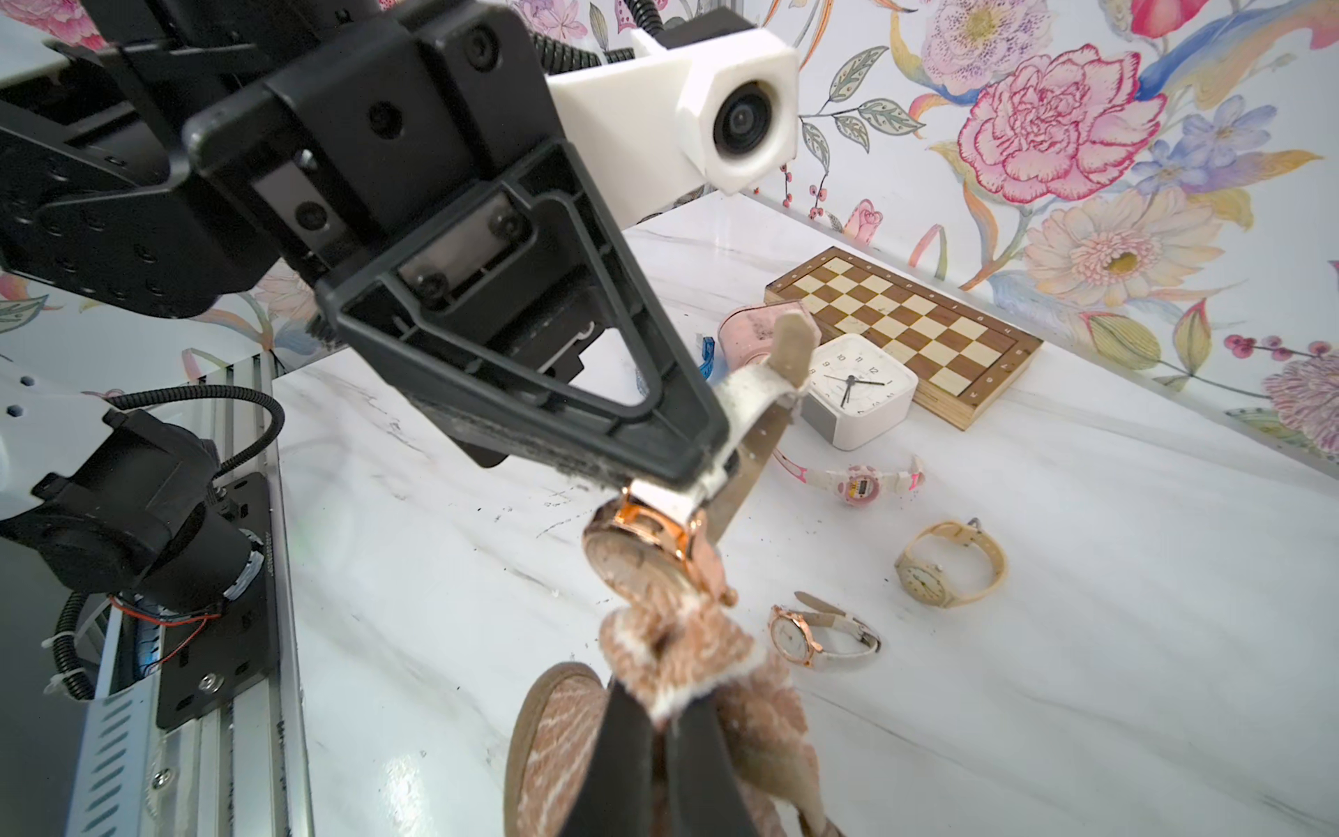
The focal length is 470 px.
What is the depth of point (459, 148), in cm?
10.2
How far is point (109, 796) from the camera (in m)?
0.290
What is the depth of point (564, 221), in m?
0.105
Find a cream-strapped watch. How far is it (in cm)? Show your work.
Location: (792, 626)
Edge pixels: (807, 666), (835, 606)
Span in the image = √((835 − 807)² + (666 − 606)²) = 66 px
True span ≈ 4.1 cm
Depth = focal length × true span / span in the image = 470 × 4.1 / 66 = 29.2 cm
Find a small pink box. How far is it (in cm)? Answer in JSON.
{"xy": [750, 323], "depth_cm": 46.2}
